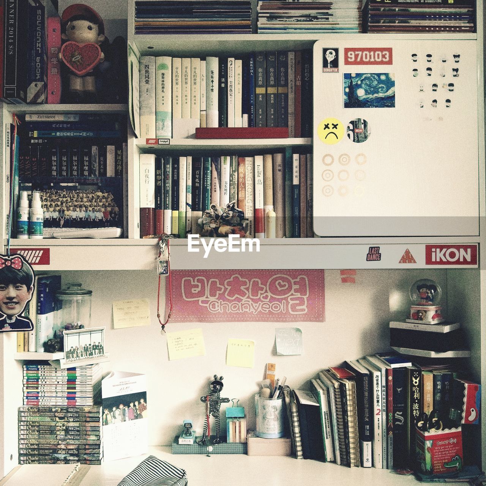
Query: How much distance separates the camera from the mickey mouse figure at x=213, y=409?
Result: The mickey mouse figure at x=213, y=409 sits about 1592 mm away.
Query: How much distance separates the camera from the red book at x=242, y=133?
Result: The red book at x=242, y=133 sits about 1471 mm away.
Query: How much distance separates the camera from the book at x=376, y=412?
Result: The book at x=376, y=412 sits about 1504 mm away.
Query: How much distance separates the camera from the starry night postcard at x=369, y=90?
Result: The starry night postcard at x=369, y=90 sits about 1438 mm away.
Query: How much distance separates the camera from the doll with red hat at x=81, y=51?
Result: The doll with red hat at x=81, y=51 sits about 1491 mm away.
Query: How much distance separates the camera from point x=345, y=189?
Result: Point x=345, y=189 sits about 1438 mm away.
